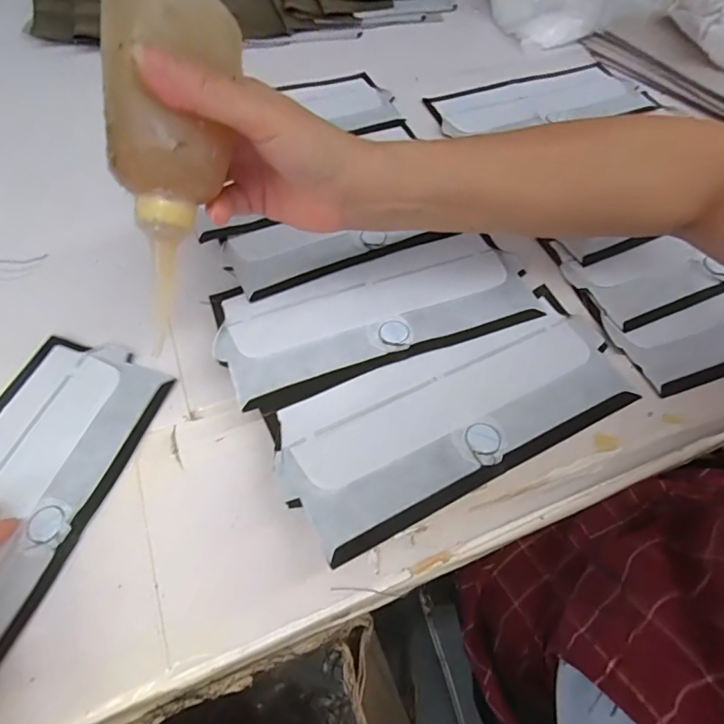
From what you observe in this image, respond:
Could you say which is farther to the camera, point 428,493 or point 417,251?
point 417,251

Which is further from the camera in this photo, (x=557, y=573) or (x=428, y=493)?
(x=557, y=573)

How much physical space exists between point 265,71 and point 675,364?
23.66 inches

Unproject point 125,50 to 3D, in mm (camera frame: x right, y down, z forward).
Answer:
(-107, -141, 210)

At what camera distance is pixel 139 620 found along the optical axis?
262mm

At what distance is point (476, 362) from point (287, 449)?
0.474 feet

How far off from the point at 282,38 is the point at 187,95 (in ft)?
1.560

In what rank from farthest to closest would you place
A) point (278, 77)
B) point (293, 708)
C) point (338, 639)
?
1. point (278, 77)
2. point (293, 708)
3. point (338, 639)

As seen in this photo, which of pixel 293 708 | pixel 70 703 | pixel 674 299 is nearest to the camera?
pixel 70 703

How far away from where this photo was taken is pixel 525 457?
29.0cm

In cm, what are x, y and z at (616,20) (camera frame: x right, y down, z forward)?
(32.4, -43.4, 59.0)

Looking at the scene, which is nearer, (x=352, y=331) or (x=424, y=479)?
(x=424, y=479)

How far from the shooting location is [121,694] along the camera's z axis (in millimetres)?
245

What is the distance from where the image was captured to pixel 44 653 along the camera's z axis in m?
0.252

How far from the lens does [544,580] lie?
0.429 m

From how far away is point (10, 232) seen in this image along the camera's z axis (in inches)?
16.03

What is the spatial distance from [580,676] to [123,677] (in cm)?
25.0

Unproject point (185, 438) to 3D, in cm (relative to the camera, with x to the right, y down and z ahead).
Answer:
(-12.1, 5.3, 32.0)

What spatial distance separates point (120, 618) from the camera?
26.2 centimetres

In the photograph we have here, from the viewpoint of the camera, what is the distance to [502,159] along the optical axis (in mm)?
272

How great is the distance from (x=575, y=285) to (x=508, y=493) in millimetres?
182

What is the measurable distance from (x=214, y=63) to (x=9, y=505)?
0.936 feet

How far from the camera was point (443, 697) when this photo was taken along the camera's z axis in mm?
836
